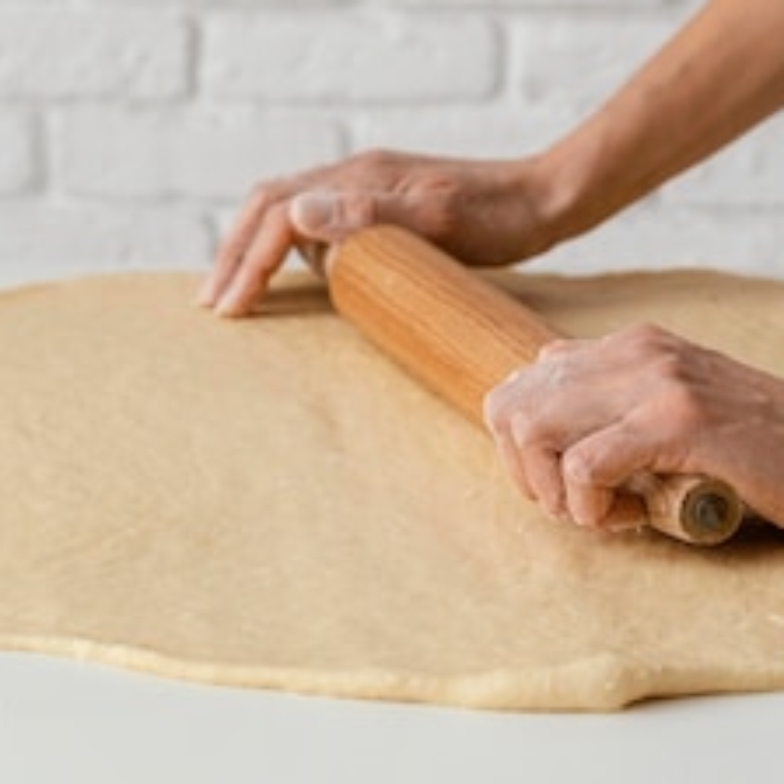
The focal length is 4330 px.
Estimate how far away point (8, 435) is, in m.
1.749
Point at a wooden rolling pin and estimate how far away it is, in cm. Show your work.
Location: (484, 351)
Opposite edges: (334, 246), (729, 533)
Size in pixels = sqrt((729 - 334)**2 + (533 - 246)**2) = 488 px
Physical size ~ 20.3 cm
Depth = focal length * physical size / size in pixels = 4330 * 20.3 / 488 = 180.1 cm
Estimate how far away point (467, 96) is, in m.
2.746
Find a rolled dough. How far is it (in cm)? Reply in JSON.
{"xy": [358, 505], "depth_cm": 166.0}
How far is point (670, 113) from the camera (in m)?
2.048
